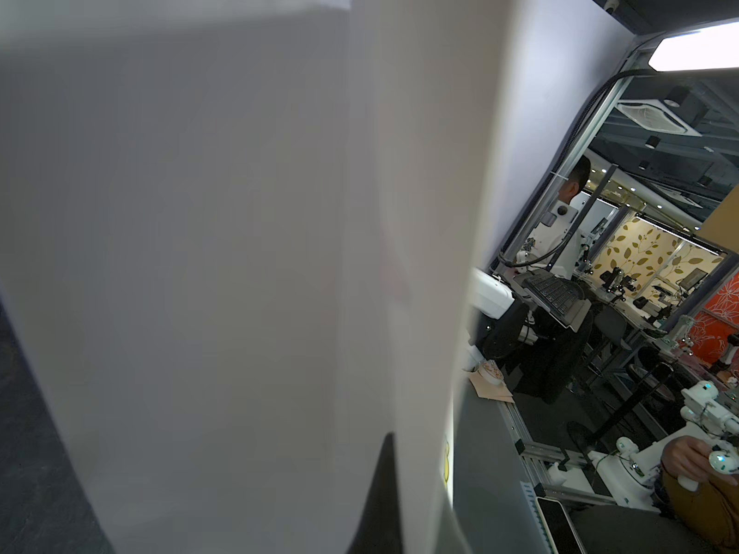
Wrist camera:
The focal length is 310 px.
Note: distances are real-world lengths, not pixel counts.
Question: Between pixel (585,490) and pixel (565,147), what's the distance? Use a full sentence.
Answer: Pixel (565,147) lies at a distance from pixel (585,490) of about 85.5 centimetres.

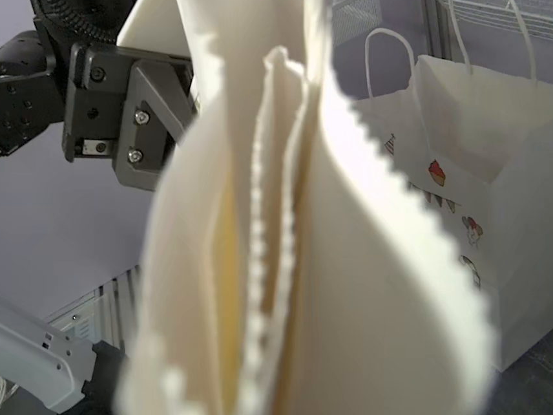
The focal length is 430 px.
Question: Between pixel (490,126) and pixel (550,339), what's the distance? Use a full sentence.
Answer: Pixel (550,339) lies at a distance from pixel (490,126) of about 24.1 centimetres.

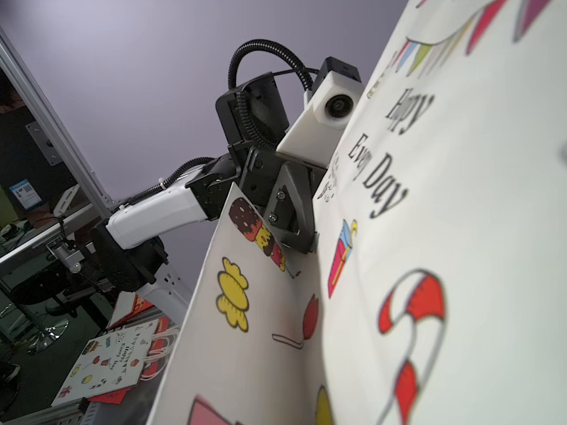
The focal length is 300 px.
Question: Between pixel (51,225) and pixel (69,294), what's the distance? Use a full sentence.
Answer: Pixel (69,294) lies at a distance from pixel (51,225) of about 66.2 centimetres.

